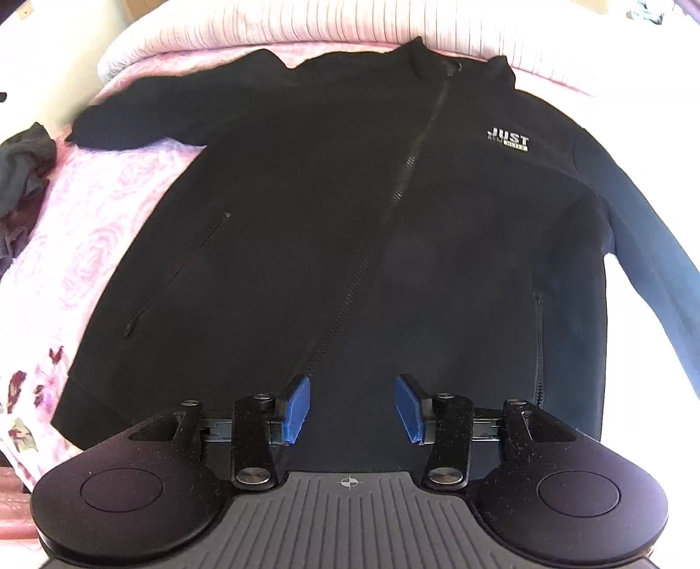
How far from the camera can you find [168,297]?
0.935 feet

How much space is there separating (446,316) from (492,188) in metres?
0.151

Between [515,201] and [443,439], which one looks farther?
[515,201]

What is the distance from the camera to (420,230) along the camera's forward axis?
285 mm

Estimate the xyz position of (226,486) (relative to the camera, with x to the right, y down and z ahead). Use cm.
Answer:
(-2.3, 3.7, 5.6)

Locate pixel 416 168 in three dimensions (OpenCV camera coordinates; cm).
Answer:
(7.7, -13.8, 31.1)

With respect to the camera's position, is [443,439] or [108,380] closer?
[443,439]

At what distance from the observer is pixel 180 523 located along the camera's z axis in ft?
0.139

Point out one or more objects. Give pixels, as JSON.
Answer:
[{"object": "black jacket", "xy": [350, 227]}, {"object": "pink bed", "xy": [100, 210]}]

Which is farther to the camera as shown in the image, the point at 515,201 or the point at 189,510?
the point at 515,201

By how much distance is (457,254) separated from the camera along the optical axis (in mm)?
273

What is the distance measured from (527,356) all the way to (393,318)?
117mm

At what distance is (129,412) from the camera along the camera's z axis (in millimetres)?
242

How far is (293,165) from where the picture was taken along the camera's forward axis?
0.330 meters

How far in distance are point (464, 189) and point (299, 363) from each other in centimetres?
22.8

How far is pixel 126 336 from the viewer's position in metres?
0.273

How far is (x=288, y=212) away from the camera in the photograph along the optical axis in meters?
0.309

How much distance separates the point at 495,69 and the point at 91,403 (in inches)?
27.33
